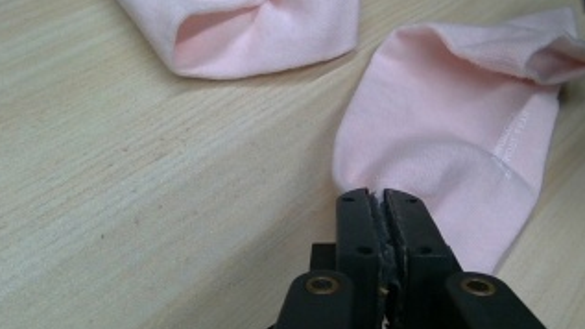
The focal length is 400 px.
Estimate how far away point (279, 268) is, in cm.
12.5
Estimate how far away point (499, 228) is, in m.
0.134
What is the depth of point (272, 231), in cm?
12.9
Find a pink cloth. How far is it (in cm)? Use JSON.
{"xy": [443, 137], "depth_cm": 14.6}
